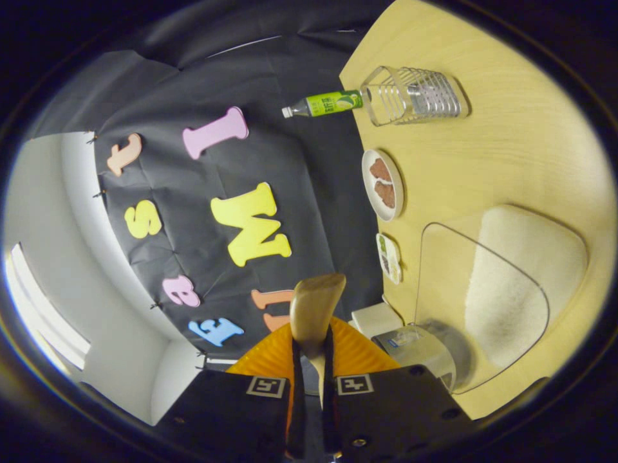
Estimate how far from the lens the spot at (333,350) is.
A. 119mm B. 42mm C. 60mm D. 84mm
D. 84mm

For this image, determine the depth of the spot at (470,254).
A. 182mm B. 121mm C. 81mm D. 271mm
D. 271mm

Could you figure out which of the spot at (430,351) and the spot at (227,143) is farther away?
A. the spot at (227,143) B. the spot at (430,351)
A. the spot at (227,143)

